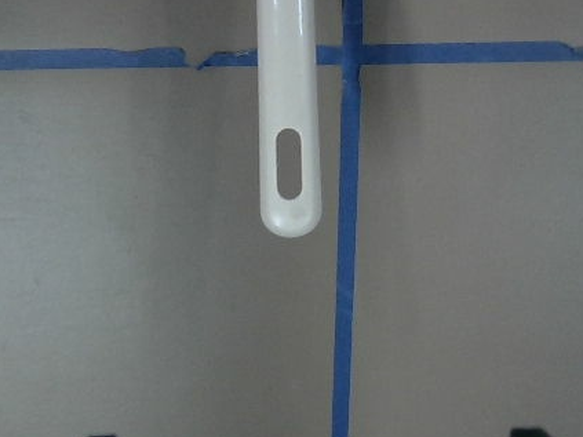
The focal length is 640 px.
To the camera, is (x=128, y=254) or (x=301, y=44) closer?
(x=301, y=44)

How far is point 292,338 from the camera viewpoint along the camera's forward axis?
367 millimetres

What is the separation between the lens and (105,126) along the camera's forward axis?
1.086 ft

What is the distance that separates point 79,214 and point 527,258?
0.245 metres

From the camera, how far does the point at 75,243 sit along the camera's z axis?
34.9cm

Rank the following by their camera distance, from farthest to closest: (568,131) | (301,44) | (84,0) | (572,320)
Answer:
(572,320) → (568,131) → (84,0) → (301,44)

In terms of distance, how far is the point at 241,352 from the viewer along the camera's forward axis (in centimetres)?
36.9

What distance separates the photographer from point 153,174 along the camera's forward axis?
33.9 centimetres

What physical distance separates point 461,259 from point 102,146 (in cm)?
20.2

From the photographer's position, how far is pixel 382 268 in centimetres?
35.5

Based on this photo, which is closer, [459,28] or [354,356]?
[459,28]

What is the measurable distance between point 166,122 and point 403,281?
6.12 inches

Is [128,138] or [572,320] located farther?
[572,320]

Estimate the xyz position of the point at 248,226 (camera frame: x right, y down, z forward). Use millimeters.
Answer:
(-23, 5, 348)

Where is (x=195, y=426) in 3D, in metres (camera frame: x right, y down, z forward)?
(-0.058, 0.125, 0.383)

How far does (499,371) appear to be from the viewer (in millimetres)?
374

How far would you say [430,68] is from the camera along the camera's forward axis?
1.065 ft

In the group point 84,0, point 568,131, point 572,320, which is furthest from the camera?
point 572,320

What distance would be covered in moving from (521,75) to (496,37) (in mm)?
23

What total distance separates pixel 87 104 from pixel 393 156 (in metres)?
0.162

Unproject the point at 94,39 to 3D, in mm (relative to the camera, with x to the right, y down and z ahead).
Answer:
(-100, -91, 318)

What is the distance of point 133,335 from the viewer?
36.5 centimetres

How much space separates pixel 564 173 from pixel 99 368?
28.0cm
